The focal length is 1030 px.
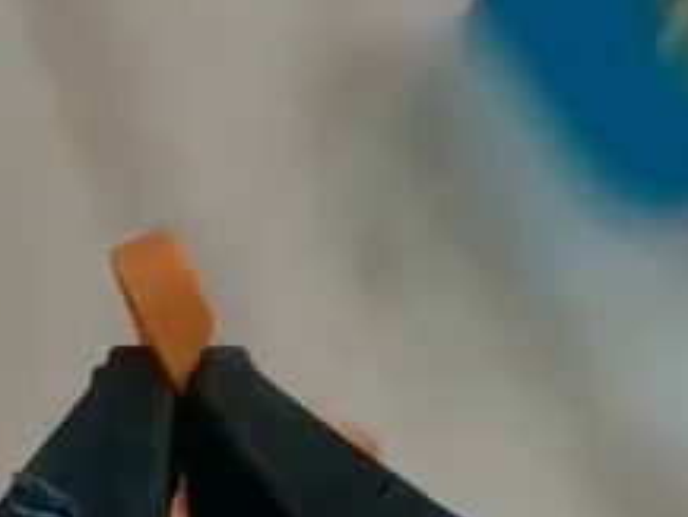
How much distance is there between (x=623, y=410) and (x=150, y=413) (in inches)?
9.97

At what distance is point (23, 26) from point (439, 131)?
146mm

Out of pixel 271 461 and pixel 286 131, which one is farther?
pixel 286 131

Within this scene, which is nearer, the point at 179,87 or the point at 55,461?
the point at 55,461

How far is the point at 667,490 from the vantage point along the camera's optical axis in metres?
0.311

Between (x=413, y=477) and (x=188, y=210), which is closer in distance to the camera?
(x=413, y=477)

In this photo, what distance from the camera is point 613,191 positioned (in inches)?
14.24

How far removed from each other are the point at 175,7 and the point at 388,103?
0.268 ft

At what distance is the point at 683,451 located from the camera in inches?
12.53

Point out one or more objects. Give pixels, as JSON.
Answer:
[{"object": "orange rubber band", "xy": [163, 296]}]

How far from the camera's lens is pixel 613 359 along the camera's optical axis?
1.079 feet

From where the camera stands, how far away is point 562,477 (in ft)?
0.996

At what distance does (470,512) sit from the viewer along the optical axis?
29.1 cm

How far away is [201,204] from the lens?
1.053ft

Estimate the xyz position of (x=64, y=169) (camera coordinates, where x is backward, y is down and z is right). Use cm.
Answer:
(-31.4, -2.8, -8.7)

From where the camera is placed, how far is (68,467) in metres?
0.074

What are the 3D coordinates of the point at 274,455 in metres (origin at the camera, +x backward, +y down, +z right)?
(-0.081, 0.015, -0.006)

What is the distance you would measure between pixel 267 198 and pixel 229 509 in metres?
0.248
